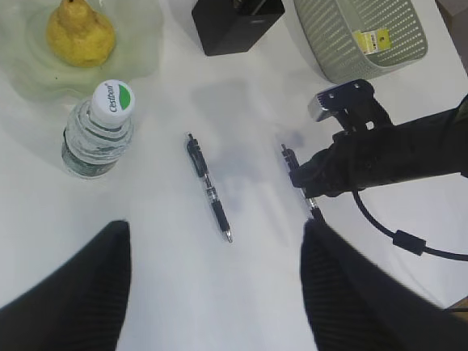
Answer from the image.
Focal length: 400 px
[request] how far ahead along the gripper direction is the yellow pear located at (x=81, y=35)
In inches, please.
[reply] 13.7 in.
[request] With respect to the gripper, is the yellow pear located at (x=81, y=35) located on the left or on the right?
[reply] Left.
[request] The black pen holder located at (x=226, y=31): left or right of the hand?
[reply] Right.
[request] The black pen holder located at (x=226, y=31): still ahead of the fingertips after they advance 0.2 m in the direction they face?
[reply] Yep.
